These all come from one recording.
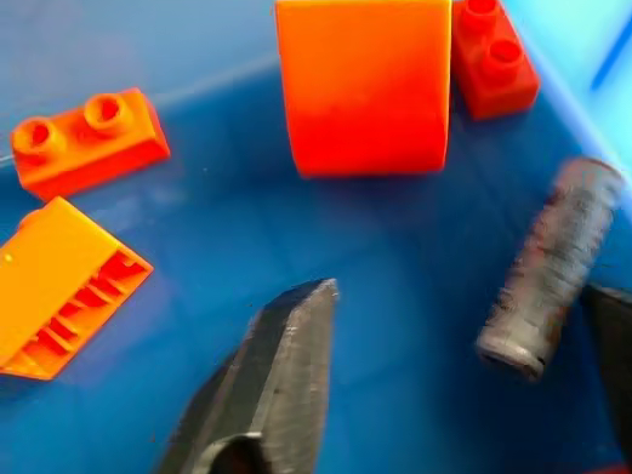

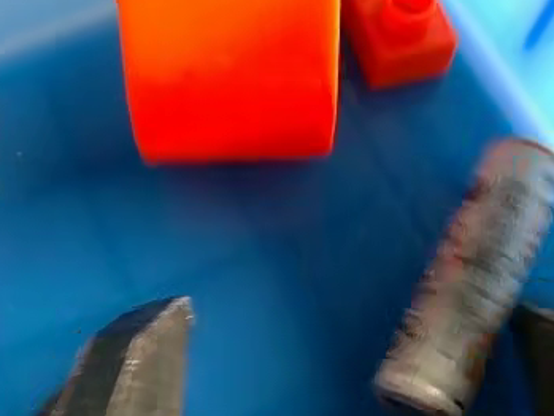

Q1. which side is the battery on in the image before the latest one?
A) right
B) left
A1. A) right

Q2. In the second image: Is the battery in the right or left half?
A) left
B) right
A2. B) right

